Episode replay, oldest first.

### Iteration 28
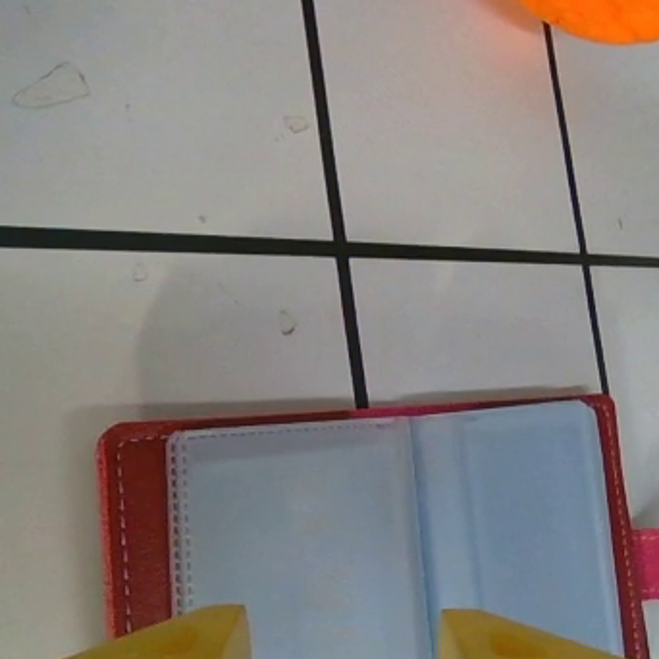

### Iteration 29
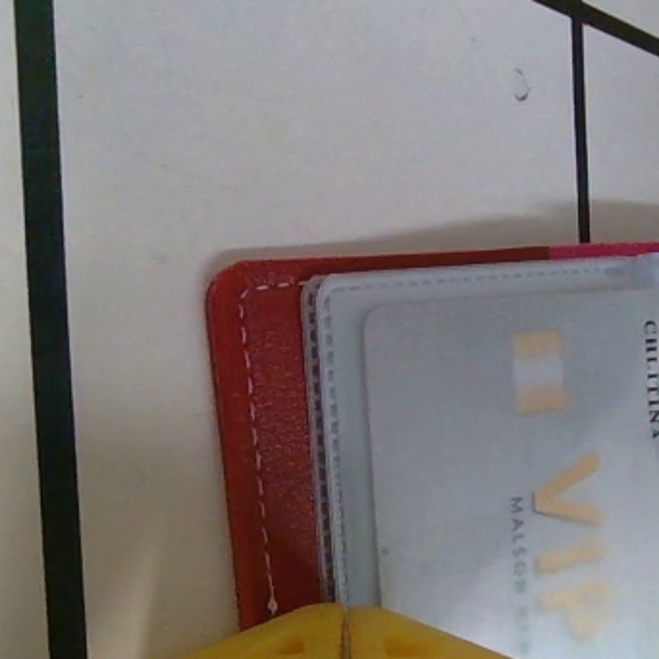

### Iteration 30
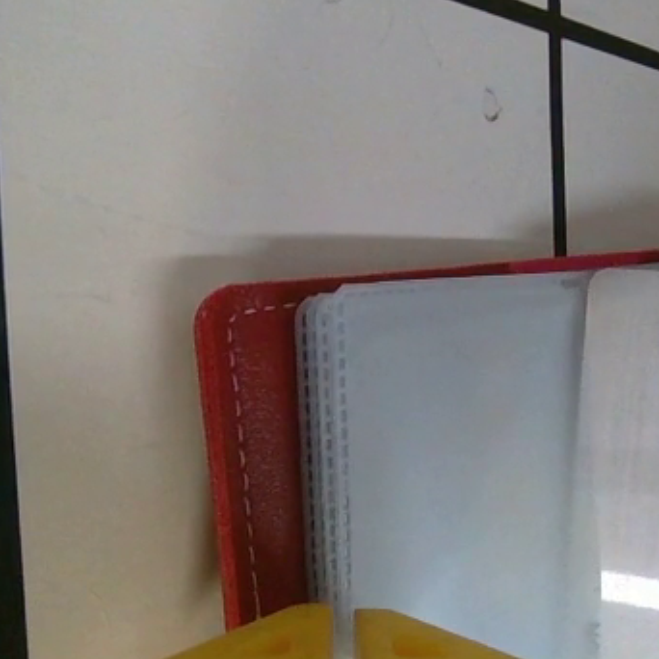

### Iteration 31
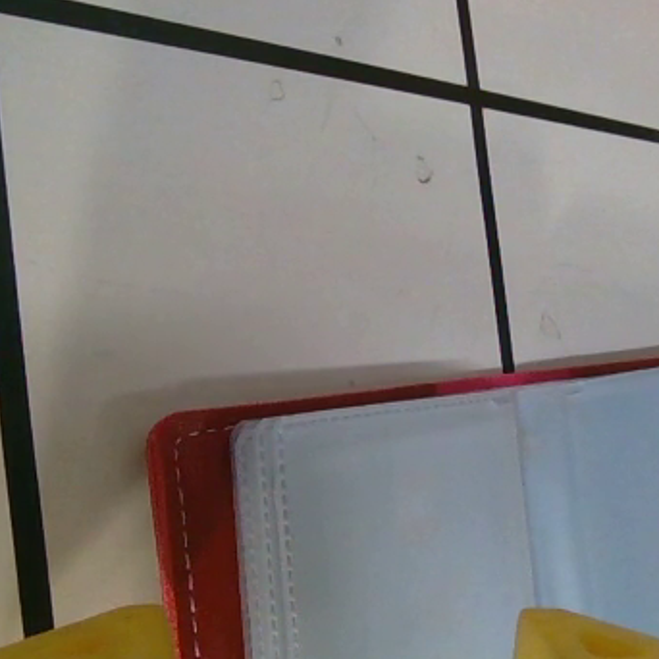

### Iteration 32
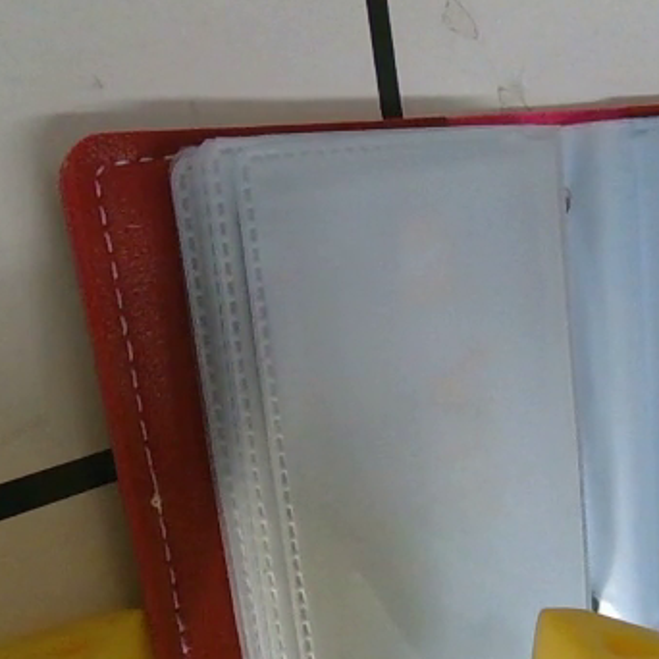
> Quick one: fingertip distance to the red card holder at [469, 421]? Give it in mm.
about 36 mm
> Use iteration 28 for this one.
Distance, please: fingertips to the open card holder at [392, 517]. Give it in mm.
about 81 mm
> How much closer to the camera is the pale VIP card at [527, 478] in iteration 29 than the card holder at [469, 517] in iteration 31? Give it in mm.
29 mm
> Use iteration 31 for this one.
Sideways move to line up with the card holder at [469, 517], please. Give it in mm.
22 mm right
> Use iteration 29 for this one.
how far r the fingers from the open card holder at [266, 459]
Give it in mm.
about 26 mm
